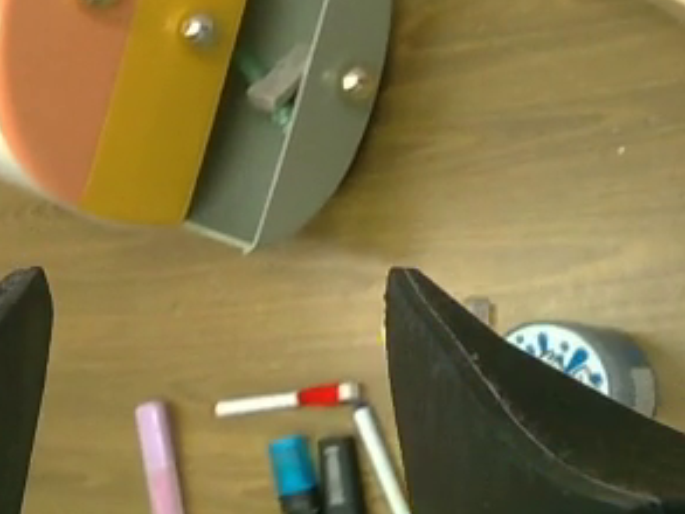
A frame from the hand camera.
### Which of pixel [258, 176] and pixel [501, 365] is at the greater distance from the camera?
pixel [258, 176]

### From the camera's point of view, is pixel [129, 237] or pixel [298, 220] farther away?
pixel [129, 237]

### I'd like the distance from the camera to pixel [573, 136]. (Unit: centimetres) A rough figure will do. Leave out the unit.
52

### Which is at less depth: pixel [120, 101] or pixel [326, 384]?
pixel [120, 101]

